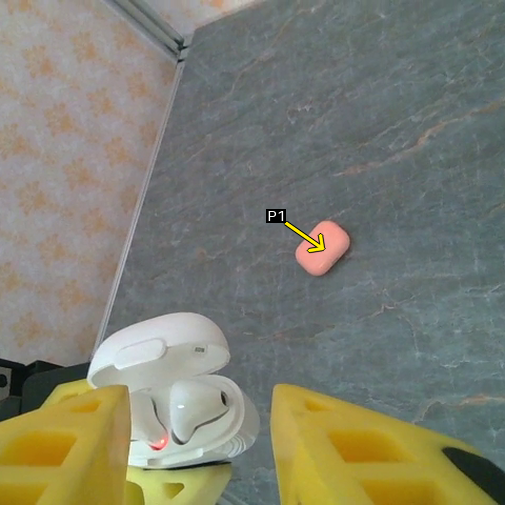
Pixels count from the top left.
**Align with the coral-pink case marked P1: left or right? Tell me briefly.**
The coral-pink case marked P1 lies to the gripper's right.

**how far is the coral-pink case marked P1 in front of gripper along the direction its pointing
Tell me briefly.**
The axial distance from the jaws to the coral-pink case marked P1 is 0.336 metres.

